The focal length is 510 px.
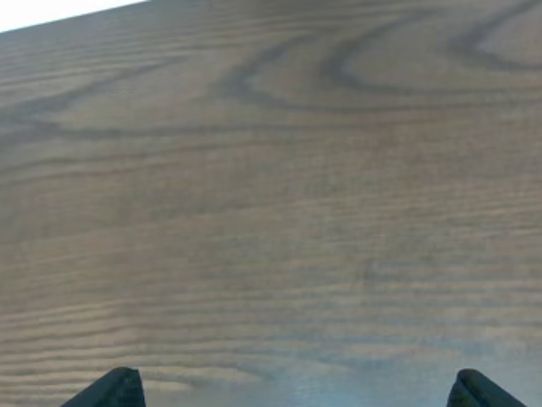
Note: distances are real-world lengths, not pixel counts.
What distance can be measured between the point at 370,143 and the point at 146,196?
0.654 ft

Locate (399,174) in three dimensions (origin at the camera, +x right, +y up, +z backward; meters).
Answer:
(0.106, 0.024, -0.412)

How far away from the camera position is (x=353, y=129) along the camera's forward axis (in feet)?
1.397

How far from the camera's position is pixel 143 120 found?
463 mm

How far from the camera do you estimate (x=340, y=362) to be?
395 mm

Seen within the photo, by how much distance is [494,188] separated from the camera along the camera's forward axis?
0.397m

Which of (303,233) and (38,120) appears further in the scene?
(38,120)

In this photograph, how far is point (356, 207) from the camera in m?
0.414

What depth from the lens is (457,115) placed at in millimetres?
412

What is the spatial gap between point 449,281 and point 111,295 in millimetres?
284

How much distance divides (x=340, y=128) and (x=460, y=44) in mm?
123

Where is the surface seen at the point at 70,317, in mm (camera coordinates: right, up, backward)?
(-175, -100, -443)

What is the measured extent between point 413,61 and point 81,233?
0.326 m

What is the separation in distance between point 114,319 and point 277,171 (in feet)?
0.619

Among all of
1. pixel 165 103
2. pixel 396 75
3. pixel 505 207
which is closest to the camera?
pixel 505 207

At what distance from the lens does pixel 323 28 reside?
1.464 ft

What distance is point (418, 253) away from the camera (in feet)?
1.309

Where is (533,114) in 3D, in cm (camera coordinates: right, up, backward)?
(21.3, 7.2, -40.1)

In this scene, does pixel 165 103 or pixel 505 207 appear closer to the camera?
pixel 505 207

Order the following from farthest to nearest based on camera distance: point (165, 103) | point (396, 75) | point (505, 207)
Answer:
1. point (165, 103)
2. point (396, 75)
3. point (505, 207)

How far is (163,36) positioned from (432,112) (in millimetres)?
252

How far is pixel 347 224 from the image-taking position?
0.413 m

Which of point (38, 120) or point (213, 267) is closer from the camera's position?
point (213, 267)
